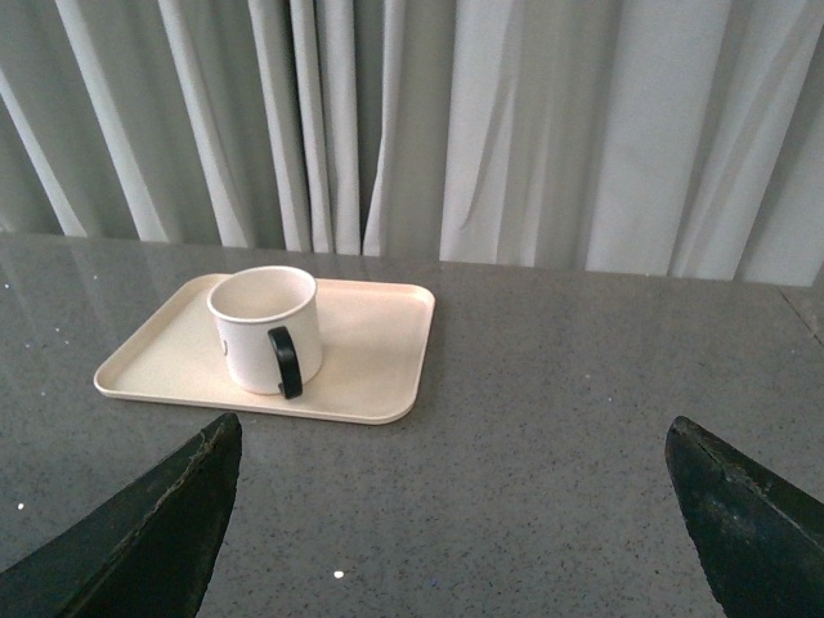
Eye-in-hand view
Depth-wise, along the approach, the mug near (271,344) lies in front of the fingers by 28.3 cm.
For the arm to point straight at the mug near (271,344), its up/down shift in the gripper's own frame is 16.6 cm down.
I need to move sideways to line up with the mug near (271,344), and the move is 12.7 cm left.
